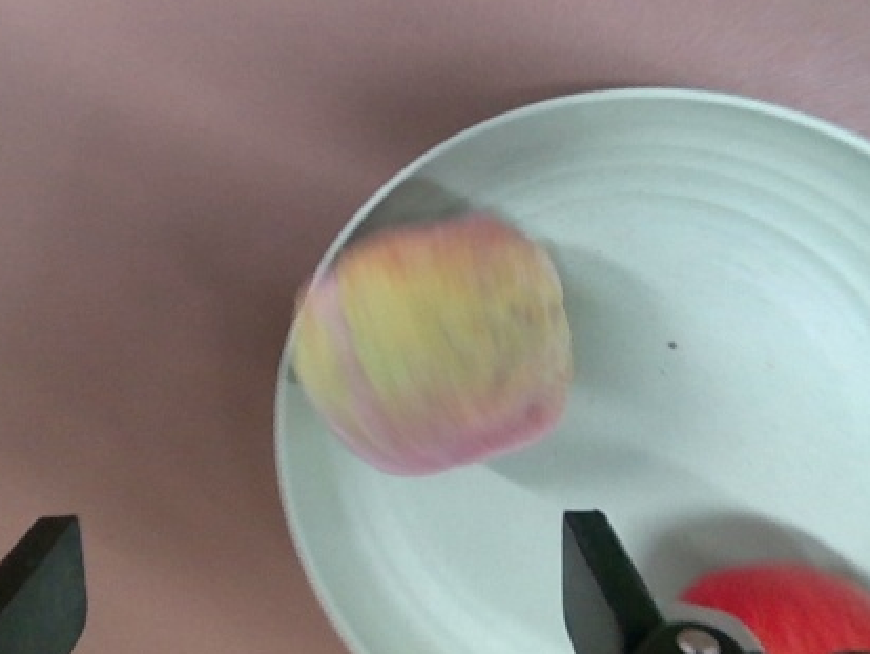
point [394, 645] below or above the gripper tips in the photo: below
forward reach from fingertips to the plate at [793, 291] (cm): 7.3
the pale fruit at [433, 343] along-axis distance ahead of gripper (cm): 5.3
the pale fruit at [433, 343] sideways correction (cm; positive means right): 2.6
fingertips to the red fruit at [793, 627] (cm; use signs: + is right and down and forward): 11.4, 4.1, 2.9
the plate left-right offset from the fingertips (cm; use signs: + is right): 13.2
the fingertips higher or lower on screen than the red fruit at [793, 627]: higher
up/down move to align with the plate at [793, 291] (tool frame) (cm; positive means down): -3.4
